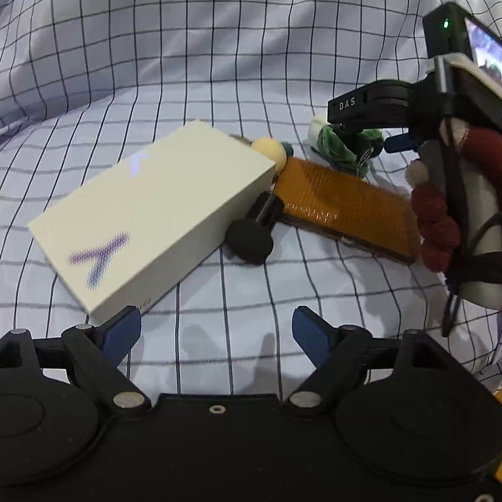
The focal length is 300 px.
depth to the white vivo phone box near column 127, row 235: 18.5 centimetres
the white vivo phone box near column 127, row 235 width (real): 10.2 centimetres
